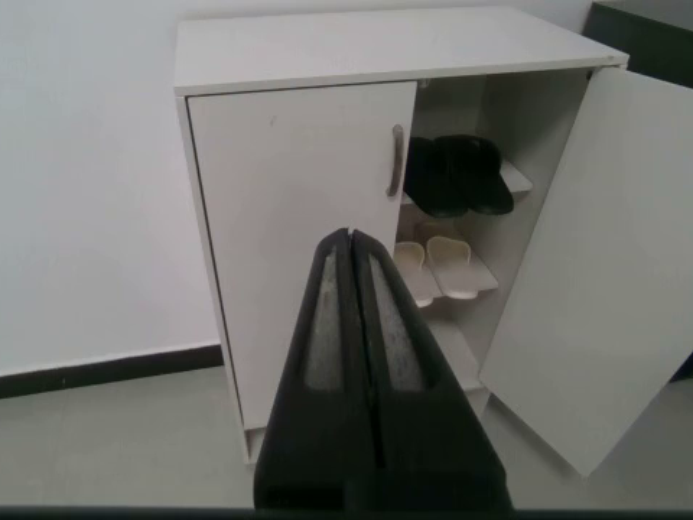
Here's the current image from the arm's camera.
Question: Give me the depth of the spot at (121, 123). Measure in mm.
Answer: 614 mm

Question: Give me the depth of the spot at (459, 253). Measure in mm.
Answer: 773 mm

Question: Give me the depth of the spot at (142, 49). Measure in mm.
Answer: 570 mm

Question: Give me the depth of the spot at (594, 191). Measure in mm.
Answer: 548 mm

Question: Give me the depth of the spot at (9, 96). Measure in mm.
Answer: 557 mm

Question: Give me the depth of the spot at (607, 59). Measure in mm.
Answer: 479 mm

